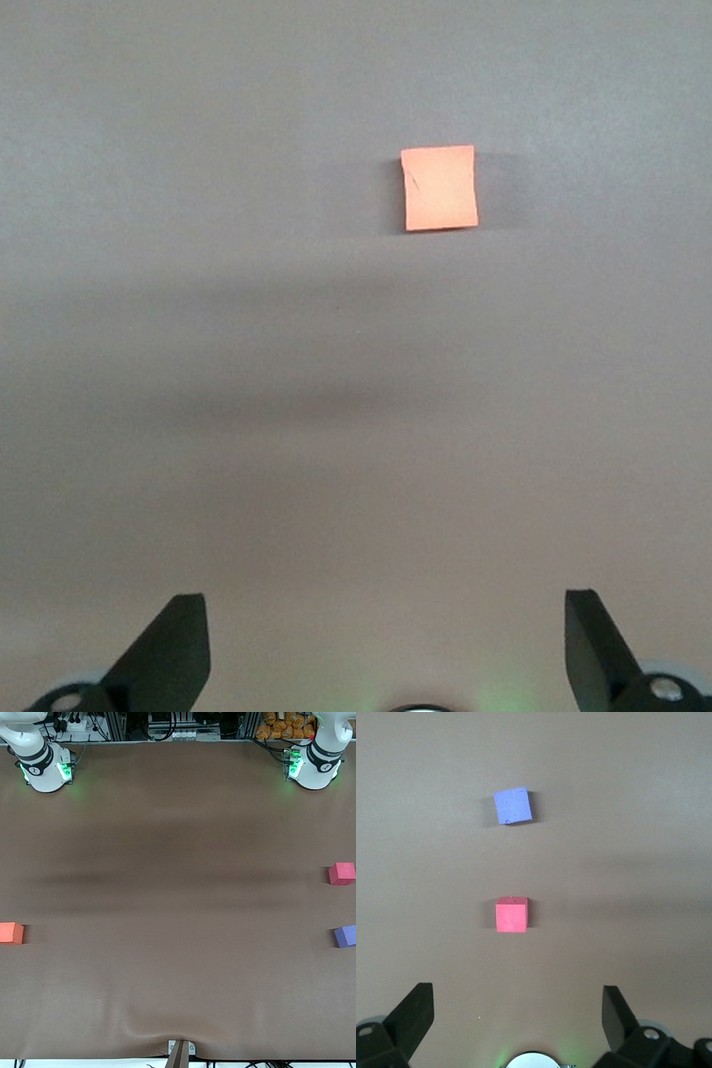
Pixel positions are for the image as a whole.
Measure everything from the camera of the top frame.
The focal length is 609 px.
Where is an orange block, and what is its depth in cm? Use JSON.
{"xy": [439, 187], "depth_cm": 50.2}
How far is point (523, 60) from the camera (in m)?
0.52
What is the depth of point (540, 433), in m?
0.61
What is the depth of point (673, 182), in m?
0.54
